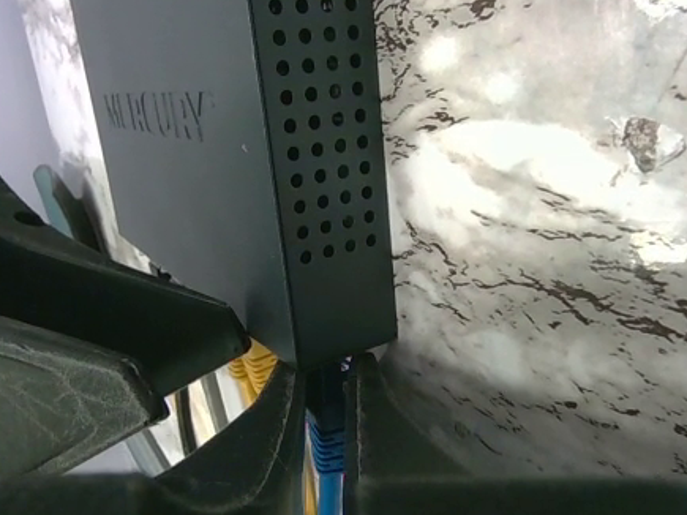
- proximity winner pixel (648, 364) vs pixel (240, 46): pixel (648, 364)
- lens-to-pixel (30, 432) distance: 12.0 cm
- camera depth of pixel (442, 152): 10.9 cm
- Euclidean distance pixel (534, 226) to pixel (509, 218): 0.5 cm
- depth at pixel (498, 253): 10.3 cm
